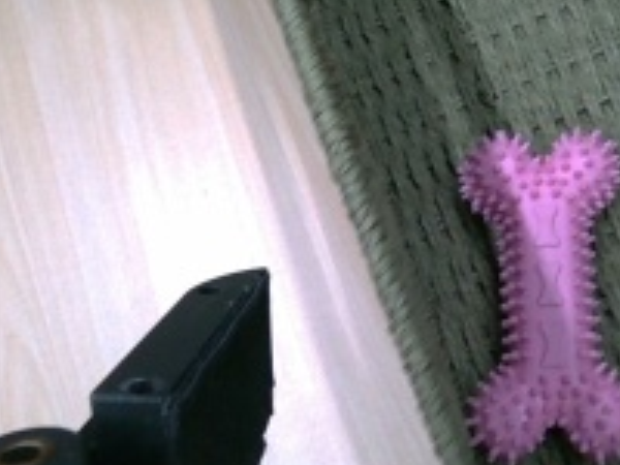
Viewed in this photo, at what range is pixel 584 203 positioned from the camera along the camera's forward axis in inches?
8.93

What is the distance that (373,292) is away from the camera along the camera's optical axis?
0.893 ft

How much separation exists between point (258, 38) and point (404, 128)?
86 millimetres

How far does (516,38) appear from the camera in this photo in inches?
10.97

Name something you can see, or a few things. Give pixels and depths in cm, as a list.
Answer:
- pink bone toy (550,299): 21.8 cm

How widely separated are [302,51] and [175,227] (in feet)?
0.511

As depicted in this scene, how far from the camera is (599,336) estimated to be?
21.7cm

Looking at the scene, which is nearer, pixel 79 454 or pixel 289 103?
pixel 79 454

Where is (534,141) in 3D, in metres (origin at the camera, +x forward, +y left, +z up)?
(0.264, -0.091, 0.037)

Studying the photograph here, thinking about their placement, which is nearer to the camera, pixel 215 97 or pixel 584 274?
pixel 584 274

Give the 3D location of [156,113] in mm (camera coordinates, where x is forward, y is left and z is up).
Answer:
(326, 68, 54)

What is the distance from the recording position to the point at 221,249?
0.297m

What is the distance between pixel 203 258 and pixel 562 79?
0.169 metres

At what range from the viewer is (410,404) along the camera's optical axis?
255 millimetres

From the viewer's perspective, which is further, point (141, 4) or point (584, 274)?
point (141, 4)

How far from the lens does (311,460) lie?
261 mm

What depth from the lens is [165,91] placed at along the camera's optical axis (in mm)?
328

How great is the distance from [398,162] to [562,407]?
12.0 cm
